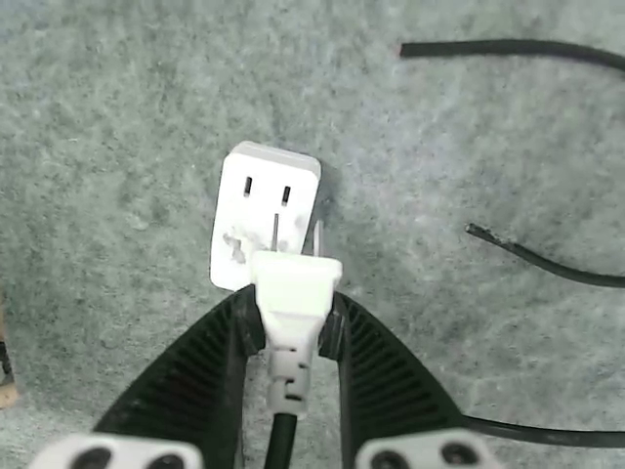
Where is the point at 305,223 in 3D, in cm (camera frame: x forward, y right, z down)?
(14.6, -0.1, -0.2)

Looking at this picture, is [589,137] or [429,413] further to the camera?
[589,137]

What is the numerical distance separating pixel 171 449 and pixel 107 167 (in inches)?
4.63

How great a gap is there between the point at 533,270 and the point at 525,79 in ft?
0.235

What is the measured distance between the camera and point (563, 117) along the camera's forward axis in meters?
0.145

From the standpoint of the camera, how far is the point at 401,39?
138mm

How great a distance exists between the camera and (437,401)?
0.087m

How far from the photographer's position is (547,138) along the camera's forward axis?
0.485 feet

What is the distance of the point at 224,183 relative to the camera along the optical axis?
14.1 cm

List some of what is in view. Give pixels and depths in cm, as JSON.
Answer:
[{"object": "white outlet block", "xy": [265, 209], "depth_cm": 14.3}, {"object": "white two-prong plug", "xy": [294, 287], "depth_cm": 12.3}]

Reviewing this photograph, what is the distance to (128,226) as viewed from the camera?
0.172 meters

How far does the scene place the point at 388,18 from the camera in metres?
0.135

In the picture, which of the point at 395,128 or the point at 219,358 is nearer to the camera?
the point at 219,358

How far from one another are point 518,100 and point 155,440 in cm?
13.9

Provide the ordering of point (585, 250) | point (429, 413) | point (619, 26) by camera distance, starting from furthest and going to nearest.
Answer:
point (585, 250) > point (619, 26) > point (429, 413)

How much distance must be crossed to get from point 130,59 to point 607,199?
6.68 inches

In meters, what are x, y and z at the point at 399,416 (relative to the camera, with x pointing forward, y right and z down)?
(0.085, 0.017, 0.036)

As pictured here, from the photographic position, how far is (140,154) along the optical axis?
159 mm
